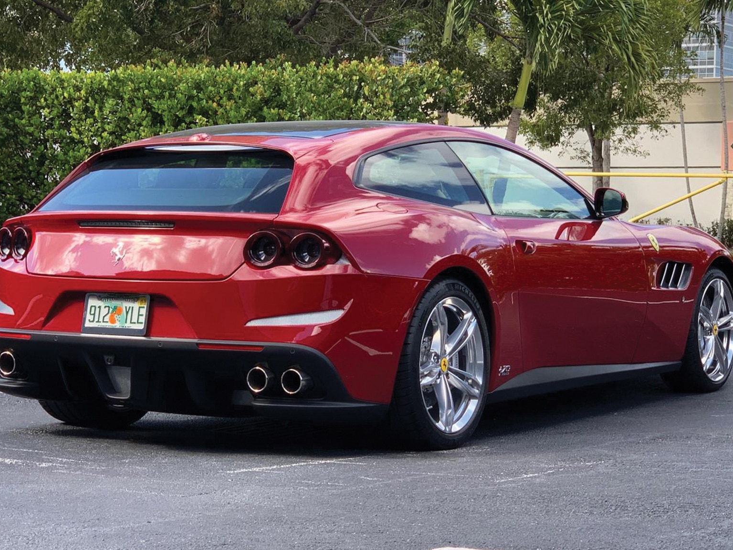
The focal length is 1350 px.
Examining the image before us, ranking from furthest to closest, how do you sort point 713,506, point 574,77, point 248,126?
point 574,77 > point 248,126 > point 713,506

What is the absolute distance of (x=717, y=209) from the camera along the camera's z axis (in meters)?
36.0

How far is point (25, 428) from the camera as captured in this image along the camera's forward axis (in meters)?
6.70

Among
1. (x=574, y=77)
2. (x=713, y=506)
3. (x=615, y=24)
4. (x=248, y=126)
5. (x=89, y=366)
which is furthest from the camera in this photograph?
(x=574, y=77)

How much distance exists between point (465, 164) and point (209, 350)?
71.9 inches

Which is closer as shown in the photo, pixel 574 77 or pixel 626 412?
pixel 626 412

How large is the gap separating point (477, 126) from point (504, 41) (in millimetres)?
7666

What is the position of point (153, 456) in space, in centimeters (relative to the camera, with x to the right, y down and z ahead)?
(-93, 79, 591)

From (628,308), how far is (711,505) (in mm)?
2570

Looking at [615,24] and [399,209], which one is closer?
[399,209]

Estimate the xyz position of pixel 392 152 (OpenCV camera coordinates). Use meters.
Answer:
(0.12, -0.58, 6.39)

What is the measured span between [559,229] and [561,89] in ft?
76.6

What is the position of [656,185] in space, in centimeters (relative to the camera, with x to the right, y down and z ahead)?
(793, -246, 3703)

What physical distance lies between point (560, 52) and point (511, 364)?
1899 cm

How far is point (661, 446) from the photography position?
6.30 metres

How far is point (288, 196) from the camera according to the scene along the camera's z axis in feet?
18.9

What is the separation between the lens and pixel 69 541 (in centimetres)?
431

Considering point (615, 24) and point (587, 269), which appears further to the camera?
point (615, 24)

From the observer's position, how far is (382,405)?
19.0ft

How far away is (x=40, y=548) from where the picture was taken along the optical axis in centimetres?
422

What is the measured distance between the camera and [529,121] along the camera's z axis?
3564 cm

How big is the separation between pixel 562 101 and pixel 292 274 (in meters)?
29.2

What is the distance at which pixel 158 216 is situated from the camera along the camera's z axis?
5.79 metres
